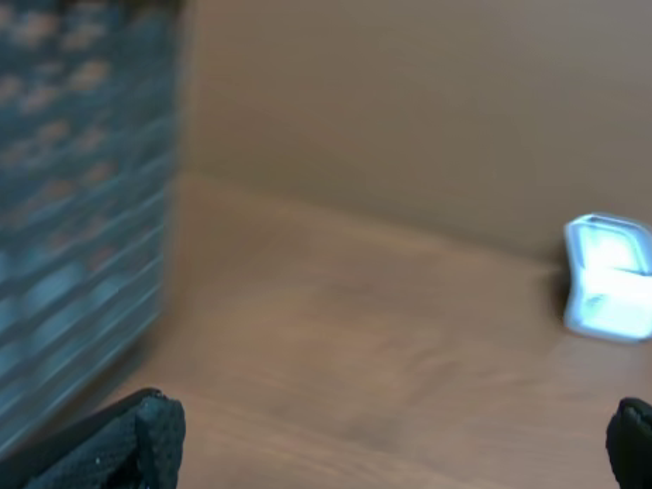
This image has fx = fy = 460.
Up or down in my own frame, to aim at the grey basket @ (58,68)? Up.
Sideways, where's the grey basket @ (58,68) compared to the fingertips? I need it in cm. Left: 13.0 cm.
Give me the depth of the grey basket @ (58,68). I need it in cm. Approximately 17.8 cm.
